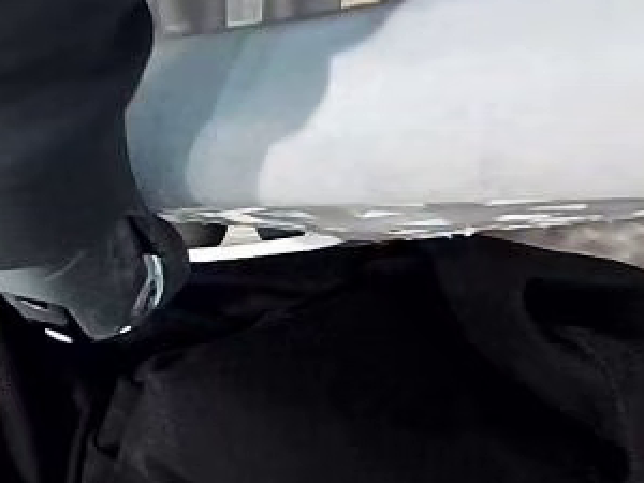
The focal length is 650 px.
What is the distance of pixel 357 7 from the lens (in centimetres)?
7.1

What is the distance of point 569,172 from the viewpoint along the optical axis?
70 millimetres

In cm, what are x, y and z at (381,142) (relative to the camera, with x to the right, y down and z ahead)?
(0.6, -1.1, 7.0)

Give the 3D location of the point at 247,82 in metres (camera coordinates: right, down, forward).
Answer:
(-0.008, -0.018, 0.070)

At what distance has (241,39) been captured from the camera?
72 mm

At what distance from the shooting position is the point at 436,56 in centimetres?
6.7

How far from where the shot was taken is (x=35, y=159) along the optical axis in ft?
0.179

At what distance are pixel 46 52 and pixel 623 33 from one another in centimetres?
5.1

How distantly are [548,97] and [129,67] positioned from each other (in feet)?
0.131

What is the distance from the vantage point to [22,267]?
7.0 cm

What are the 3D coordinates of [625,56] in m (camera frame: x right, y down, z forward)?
(0.027, -0.017, 0.064)

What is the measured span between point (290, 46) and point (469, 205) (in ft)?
0.089

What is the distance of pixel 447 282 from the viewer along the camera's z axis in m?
0.169

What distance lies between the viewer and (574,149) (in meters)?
0.069

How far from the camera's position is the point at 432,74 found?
67 mm
